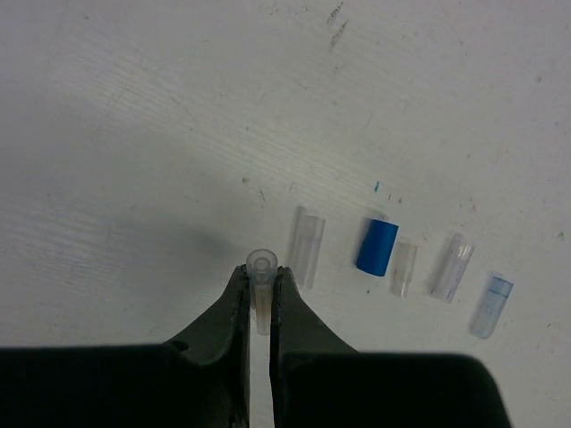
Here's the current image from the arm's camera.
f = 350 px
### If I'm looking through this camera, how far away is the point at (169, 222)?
17.7 cm

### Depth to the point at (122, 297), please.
17.6 cm

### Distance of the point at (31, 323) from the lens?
16.7 cm

